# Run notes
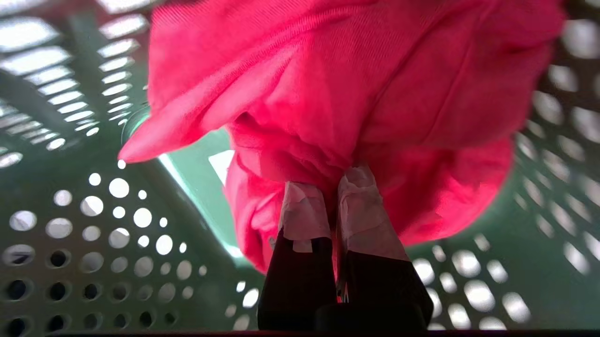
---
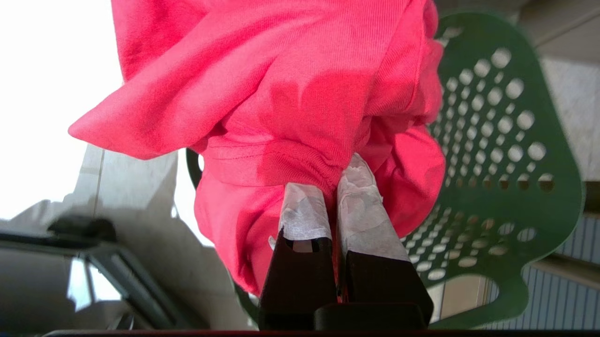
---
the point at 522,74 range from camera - 35 centimetres
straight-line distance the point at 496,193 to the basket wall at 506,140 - 8 centimetres
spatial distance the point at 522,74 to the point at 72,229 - 74 centimetres
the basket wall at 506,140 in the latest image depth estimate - 40 centimetres
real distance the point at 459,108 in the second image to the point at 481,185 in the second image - 12 centimetres
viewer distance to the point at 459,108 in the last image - 44 centimetres
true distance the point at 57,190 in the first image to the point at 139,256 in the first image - 10 centimetres
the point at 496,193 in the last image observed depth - 43 centimetres
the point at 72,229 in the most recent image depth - 56 centimetres
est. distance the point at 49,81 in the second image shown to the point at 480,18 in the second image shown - 70 centimetres
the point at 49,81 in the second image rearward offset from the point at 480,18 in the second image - 24 centimetres
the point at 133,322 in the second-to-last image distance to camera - 28 centimetres
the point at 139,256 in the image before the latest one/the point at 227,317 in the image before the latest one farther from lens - the point at 227,317 in the image before the latest one
